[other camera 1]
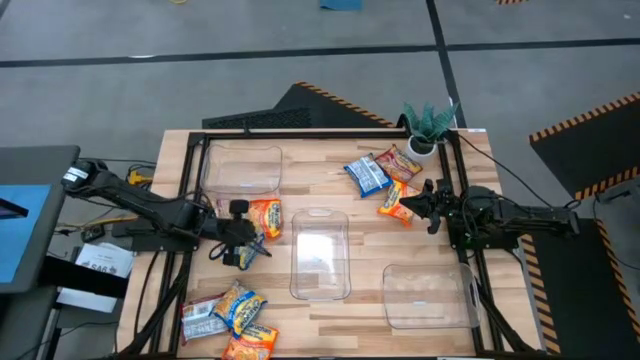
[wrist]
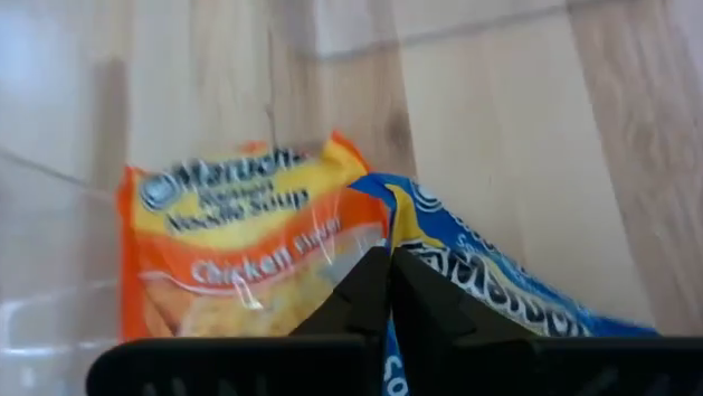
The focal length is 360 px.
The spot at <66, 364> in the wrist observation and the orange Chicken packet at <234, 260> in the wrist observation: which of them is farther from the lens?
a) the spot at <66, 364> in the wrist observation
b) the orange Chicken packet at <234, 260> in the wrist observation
a
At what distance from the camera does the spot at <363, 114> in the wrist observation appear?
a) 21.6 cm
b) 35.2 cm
a
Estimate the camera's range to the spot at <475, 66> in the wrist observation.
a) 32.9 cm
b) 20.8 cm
b
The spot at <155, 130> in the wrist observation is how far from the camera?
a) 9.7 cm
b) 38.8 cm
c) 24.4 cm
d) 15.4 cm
c
